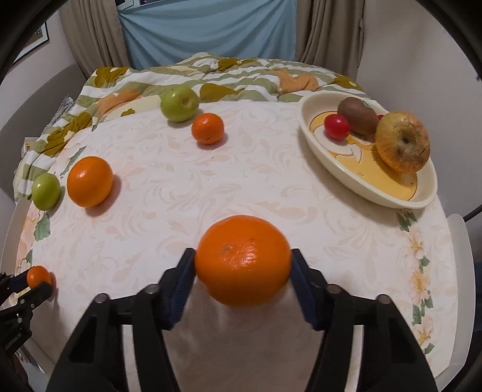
is the big orange at (243,256) thinner than 0.1 meters across
Return JSON.
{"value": true}
